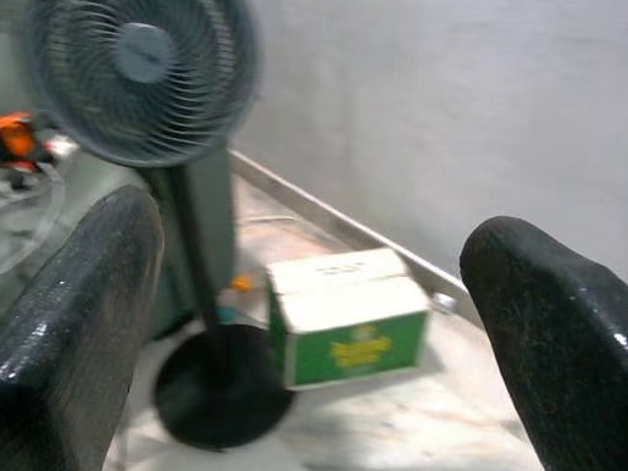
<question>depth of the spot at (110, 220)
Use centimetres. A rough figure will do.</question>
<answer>Roughly 8 cm</answer>
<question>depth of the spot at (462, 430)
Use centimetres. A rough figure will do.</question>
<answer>Roughly 94 cm</answer>
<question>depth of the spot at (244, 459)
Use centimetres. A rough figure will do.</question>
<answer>Roughly 90 cm</answer>
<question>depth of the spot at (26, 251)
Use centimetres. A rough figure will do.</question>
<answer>Roughly 74 cm</answer>
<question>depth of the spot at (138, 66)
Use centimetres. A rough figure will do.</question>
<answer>Roughly 53 cm</answer>
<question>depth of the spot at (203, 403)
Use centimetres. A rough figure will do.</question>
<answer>Roughly 96 cm</answer>
